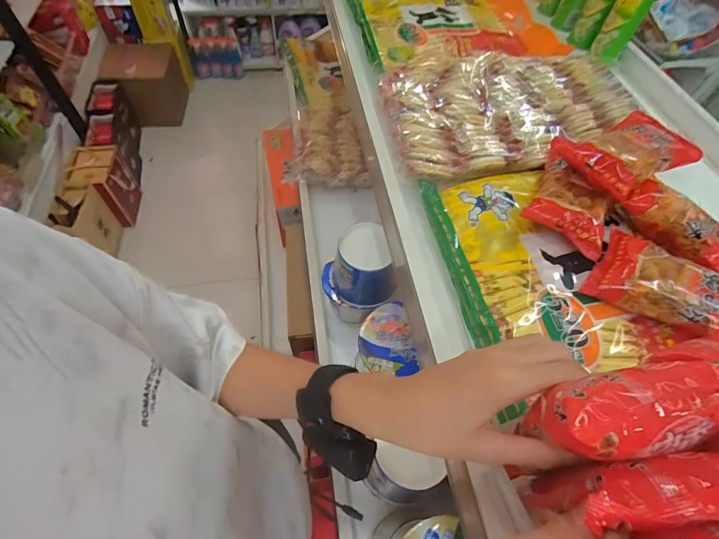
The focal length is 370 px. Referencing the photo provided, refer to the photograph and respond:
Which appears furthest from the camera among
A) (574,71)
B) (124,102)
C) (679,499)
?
(124,102)

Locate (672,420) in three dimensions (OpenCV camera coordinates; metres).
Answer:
(0.164, 0.079, 0.195)

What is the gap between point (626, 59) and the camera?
82.0cm

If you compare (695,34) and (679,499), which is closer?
(679,499)

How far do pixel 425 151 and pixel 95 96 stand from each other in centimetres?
249.4

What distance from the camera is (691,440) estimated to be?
20.1 cm

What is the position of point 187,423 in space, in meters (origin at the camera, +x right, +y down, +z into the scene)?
(-0.131, 0.118, 0.284)

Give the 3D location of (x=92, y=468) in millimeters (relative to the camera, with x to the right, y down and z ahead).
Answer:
(-141, 105, 196)

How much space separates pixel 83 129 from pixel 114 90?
1.456 feet

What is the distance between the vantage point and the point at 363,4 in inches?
33.14

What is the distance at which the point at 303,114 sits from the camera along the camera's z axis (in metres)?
1.043

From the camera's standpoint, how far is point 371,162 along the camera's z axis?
3.061 ft

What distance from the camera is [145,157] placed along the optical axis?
2.464m

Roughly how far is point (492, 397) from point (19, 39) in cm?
267.3

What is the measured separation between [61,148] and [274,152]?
122.8cm

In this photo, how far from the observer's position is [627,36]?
2.586ft

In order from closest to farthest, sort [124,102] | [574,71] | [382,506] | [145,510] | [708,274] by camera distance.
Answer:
[145,510] → [708,274] → [382,506] → [574,71] → [124,102]

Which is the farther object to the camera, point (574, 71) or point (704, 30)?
point (704, 30)

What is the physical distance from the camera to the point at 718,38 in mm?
1847

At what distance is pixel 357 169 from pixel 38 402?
83.8 cm

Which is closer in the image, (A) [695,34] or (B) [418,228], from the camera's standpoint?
(B) [418,228]

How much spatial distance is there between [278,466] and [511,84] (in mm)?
705

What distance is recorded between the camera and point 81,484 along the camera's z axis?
188 millimetres
